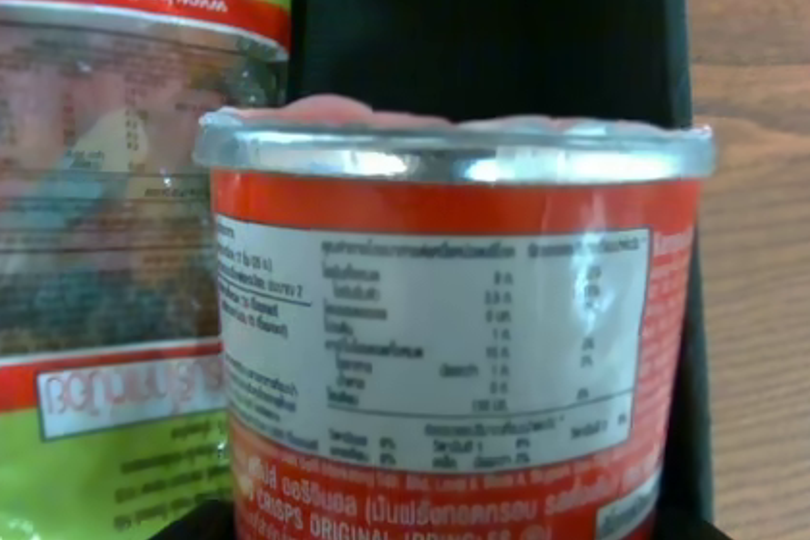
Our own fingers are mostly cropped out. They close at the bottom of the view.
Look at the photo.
**Question:** How far must the fingertips go to be at the green snack packet at <29, 255>? Report lengths in centimetres. Number only.
**Answer:** 8.8

